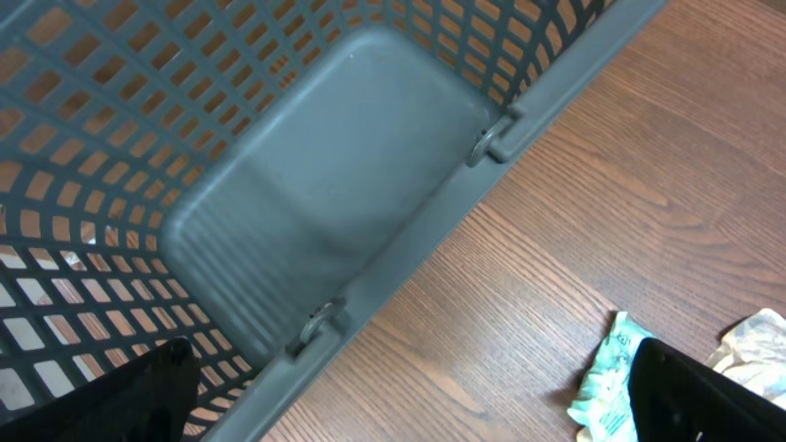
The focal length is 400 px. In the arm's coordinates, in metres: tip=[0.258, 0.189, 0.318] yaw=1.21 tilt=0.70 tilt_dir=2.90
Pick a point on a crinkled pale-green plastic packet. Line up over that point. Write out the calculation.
Crinkled pale-green plastic packet: pixel (598, 410)
Going straight down, the gripper lands at: (425, 330)
Offset right in the picture ≈ 0.151 m
Offset up in the picture ≈ -0.066 m
Picture right, in the arm's axes = (cos(yaw), sin(yaw)) = (cos(1.21), sin(1.21)) = (0.353, 0.936)
Picture up, in the arm's axes = (-sin(yaw), cos(yaw)) = (-0.936, 0.353)
Move = offset right × picture right + offset up × picture up = 0.151 × (0.353, 0.936) + (-0.066) × (-0.936, 0.353) = (0.115, 0.118) m
Target = tip + move = (0.258, 0.189) + (0.115, 0.118) = (0.373, 0.307) m
Distance to move = √(0.115² + 0.118²) = 0.165 m
Lined up before the move (within 0.02 m)? 0.165 ≥ 0.02, so no
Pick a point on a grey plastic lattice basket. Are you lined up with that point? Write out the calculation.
Grey plastic lattice basket: pixel (258, 143)
Going straight down, the gripper lands at: (425, 330)
Offset right in the picture ≈ -0.185 m
Offset up in the picture ≈ 0.203 m
Picture right, in the arm's axes = (cos(yaw), sin(yaw)) = (cos(1.21), sin(1.21)) = (0.353, 0.936)
Picture up, in the arm's axes = (-sin(yaw), cos(yaw)) = (-0.936, 0.353)
Move = offset right × picture right + offset up × picture up = -0.185 × (0.353, 0.936) + 0.203 × (-0.936, 0.353) = (-0.255, -0.102) m
Target = tip + move = (0.258, 0.189) + (-0.255, -0.102) = (0.003, 0.087) m
Distance to move = √((-0.255)² + (-0.102)²) = 0.275 m
Lined up (within 0.02 m)? 0.275 ≥ 0.02, so no
